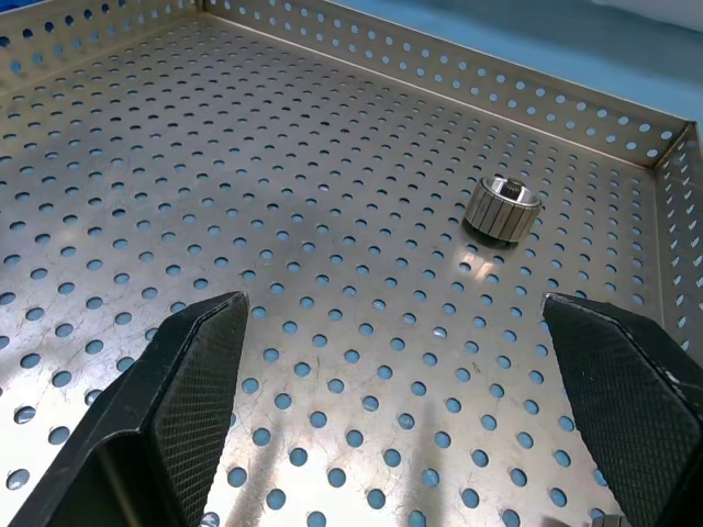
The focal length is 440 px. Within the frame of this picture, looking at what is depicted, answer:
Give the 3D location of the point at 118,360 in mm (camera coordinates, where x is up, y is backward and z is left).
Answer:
(-37, -163, 86)

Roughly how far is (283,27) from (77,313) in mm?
290

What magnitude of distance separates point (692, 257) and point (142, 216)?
294 millimetres

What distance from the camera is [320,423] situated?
161mm

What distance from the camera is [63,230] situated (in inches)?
7.82

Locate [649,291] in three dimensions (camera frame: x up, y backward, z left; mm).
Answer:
(-15, -230, -166)

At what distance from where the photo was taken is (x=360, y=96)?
319 mm

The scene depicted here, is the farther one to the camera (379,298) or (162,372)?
(379,298)

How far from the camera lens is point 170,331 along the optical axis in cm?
7.8

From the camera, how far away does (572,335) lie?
90 mm

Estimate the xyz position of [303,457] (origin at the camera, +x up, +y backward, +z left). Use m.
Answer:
(-0.069, -0.152, 0.014)

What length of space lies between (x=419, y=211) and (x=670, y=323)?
140 mm

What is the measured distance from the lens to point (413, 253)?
224 mm

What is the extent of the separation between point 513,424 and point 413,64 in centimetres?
27.5

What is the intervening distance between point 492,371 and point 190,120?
22.8 cm

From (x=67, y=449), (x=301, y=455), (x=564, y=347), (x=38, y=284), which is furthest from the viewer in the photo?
(x=38, y=284)

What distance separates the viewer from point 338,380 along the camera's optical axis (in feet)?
0.567

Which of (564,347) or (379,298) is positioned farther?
(379,298)

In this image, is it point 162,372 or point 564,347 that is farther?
point 564,347

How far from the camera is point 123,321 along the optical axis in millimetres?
174

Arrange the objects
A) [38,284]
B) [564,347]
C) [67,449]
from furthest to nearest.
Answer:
[38,284], [564,347], [67,449]

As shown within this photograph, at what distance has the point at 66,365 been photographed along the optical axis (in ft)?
0.521
